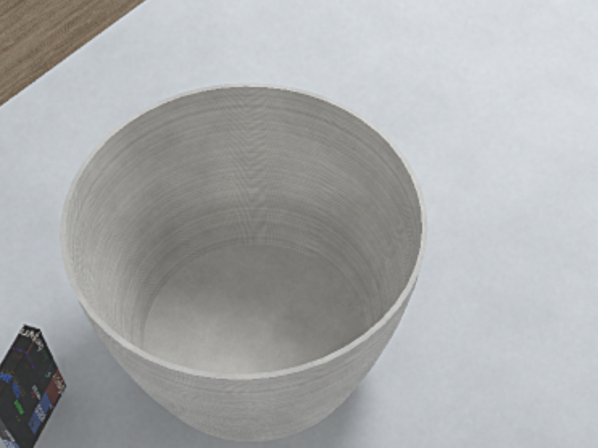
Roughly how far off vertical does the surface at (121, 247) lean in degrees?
11°
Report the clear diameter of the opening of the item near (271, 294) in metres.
0.171 m
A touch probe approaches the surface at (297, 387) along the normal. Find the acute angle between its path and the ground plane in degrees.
5°
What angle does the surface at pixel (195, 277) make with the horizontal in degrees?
0°
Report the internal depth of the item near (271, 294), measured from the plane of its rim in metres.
0.117 m
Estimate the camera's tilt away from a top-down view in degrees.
36°
